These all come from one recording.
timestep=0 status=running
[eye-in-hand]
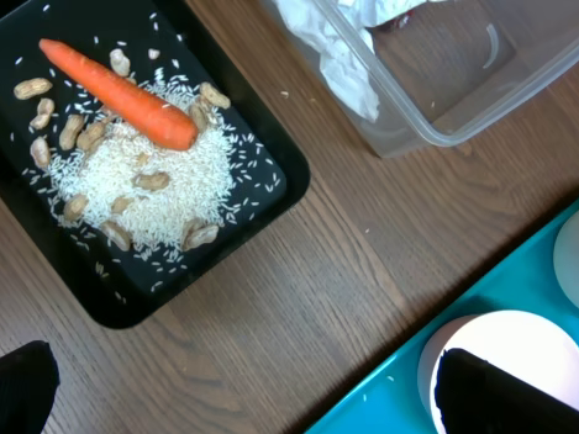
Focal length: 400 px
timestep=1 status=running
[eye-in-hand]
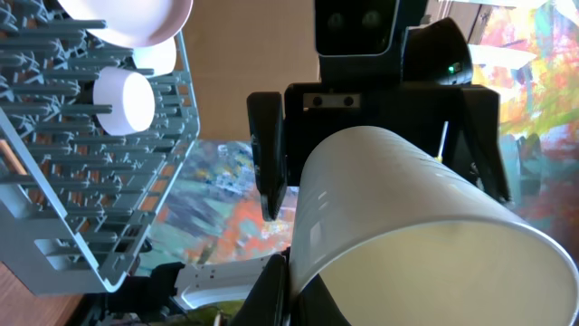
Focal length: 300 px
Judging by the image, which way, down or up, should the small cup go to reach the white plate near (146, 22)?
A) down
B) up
B)
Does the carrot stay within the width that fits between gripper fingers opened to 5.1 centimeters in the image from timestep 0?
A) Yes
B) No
A)
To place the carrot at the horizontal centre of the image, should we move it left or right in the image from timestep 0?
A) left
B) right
B)
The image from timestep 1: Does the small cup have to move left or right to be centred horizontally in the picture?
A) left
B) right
B)
